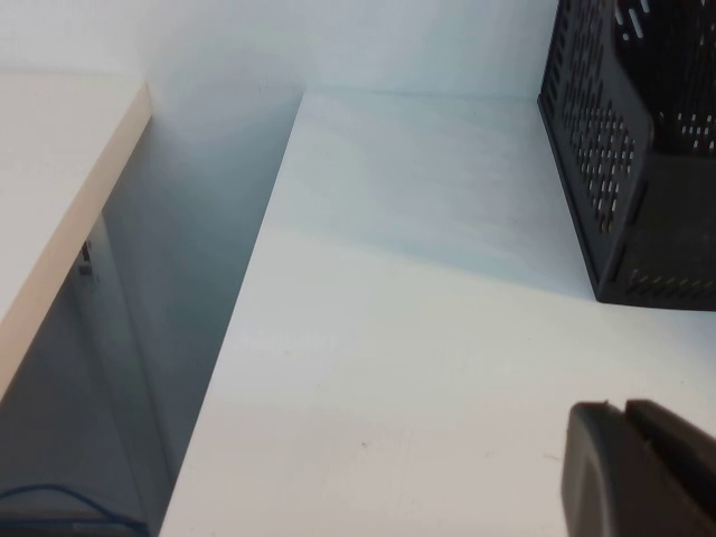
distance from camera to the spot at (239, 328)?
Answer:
36.7 cm
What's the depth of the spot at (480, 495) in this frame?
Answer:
28.8 cm
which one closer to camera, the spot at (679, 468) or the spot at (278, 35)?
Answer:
the spot at (679, 468)
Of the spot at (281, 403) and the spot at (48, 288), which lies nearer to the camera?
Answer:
the spot at (281, 403)
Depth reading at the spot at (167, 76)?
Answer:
64.1 cm
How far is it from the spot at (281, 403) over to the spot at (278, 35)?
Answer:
39.3 cm
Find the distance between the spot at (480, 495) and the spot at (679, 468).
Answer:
21.1 cm
